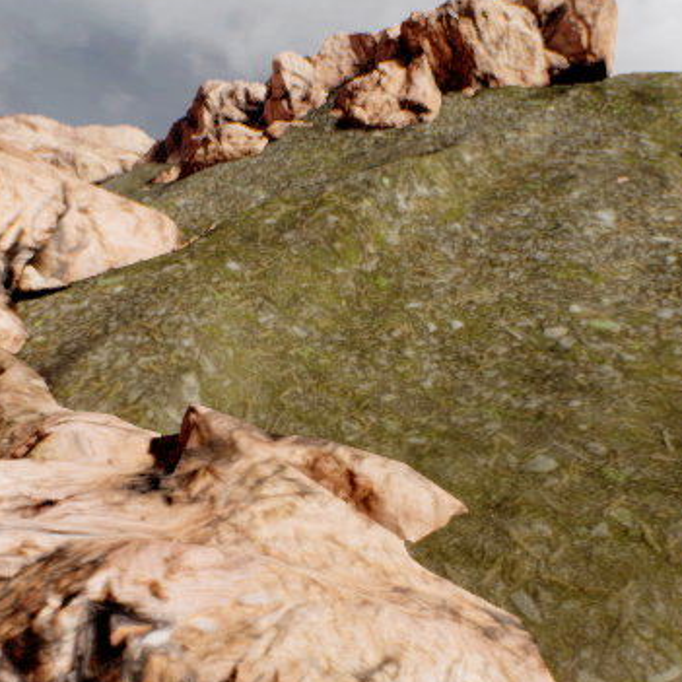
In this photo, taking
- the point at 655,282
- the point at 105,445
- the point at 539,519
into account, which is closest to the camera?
the point at 539,519

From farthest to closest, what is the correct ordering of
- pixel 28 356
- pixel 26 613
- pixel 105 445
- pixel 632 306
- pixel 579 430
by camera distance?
pixel 632 306 → pixel 28 356 → pixel 579 430 → pixel 105 445 → pixel 26 613

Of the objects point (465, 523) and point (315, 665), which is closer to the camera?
point (315, 665)

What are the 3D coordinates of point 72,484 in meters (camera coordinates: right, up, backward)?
(-9.49, -5.18, -21.41)

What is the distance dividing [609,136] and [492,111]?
14.1 meters

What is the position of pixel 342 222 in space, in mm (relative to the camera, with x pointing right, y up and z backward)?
(123, 8195, -46837)

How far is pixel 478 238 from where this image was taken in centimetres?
4795

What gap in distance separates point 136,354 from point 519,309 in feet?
73.4

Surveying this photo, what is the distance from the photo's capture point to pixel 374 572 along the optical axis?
16.7 meters

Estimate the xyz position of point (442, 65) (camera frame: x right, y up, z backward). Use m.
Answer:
(12.38, 33.01, -82.14)

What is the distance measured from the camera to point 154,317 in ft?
113

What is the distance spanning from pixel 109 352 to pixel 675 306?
3141 centimetres

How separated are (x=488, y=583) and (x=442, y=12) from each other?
261 feet

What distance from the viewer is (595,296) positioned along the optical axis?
127 feet

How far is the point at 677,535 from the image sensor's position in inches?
742

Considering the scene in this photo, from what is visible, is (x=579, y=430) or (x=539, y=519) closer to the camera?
(x=539, y=519)

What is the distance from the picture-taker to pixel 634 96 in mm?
74358

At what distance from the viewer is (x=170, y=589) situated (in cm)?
1088

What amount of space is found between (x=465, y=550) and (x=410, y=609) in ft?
21.3

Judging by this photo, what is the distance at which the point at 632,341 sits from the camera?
3330cm

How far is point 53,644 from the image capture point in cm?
991

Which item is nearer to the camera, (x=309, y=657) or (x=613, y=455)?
(x=309, y=657)

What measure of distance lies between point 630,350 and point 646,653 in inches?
792
